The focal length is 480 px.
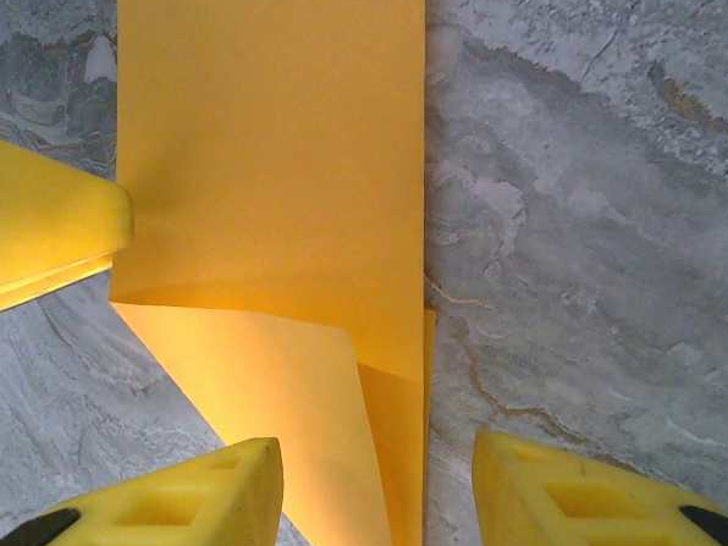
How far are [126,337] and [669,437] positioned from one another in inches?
7.03

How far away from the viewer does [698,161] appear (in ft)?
0.303

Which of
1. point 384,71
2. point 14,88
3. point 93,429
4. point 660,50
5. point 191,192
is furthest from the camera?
point 14,88

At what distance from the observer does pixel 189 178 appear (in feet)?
0.470

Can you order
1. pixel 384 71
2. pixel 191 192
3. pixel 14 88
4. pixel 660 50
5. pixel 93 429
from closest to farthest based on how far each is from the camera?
1. pixel 660 50
2. pixel 384 71
3. pixel 191 192
4. pixel 93 429
5. pixel 14 88

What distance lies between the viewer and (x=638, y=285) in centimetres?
9.8

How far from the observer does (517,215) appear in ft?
0.361

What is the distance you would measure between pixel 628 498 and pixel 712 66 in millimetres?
82

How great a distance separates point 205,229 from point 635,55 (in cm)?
11.6

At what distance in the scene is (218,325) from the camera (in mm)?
140

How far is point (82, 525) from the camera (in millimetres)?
61

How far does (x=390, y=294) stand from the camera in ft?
0.397

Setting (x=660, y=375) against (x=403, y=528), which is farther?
(x=403, y=528)

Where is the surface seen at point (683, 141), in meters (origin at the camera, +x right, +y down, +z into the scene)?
(0.064, -0.026, 0.094)

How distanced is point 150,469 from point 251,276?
9.9 centimetres

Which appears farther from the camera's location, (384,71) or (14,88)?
(14,88)

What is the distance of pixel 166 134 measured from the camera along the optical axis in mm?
146

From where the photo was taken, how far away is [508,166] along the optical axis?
0.111 meters

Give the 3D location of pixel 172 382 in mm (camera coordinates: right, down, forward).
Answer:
(-69, 40, 172)

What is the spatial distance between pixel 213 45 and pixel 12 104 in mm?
141

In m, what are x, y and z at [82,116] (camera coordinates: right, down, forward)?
(-0.114, -0.063, 0.194)

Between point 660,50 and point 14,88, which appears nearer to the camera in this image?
point 660,50
